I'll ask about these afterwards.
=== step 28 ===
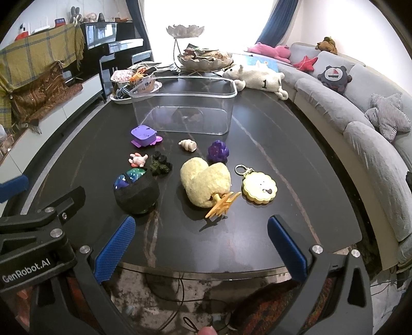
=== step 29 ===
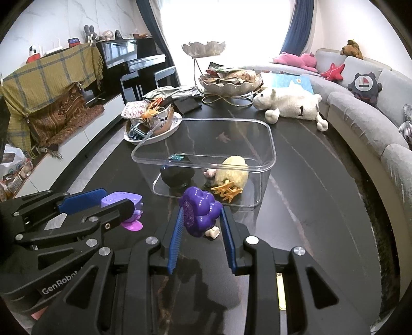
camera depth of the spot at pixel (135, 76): 180.5 centimeters
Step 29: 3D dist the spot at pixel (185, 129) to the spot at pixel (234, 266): 32.1 centimeters
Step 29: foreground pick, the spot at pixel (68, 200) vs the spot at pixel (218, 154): the spot at pixel (68, 200)
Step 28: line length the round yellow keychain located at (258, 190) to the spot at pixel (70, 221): 31.4 centimeters
